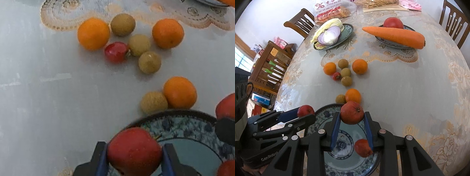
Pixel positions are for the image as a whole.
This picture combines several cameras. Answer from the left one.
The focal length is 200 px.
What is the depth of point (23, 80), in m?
0.183
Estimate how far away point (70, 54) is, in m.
0.204
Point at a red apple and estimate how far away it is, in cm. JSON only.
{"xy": [135, 158], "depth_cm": 10.5}
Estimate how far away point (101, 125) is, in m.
0.185
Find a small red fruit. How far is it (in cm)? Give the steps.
Pixel: (116, 51)
Edges: (105, 56), (128, 49)
Size in pixels = √((128 − 105)² + (56 − 49)²) = 24 px
Real size ≈ 2.5 cm
Distance = focal length × real size / size in pixels = 200 × 2.5 / 24 = 20.8 cm
